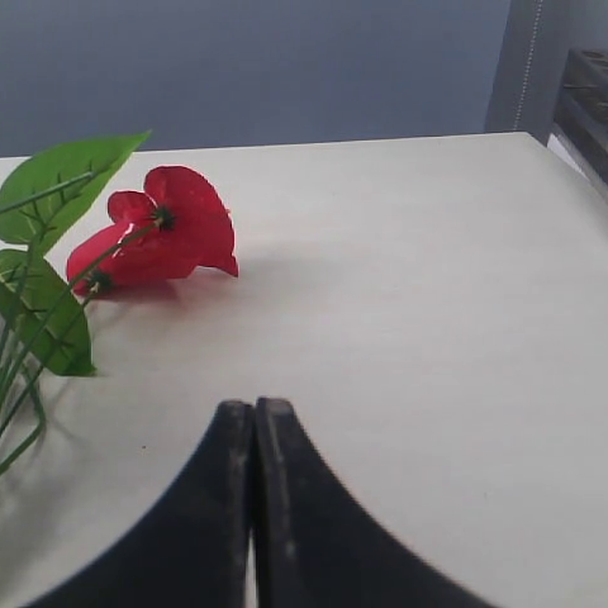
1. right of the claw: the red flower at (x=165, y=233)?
nope
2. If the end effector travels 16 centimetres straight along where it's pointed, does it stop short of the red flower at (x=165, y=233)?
yep
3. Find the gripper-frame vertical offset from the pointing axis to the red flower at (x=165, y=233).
down 4.5 centimetres
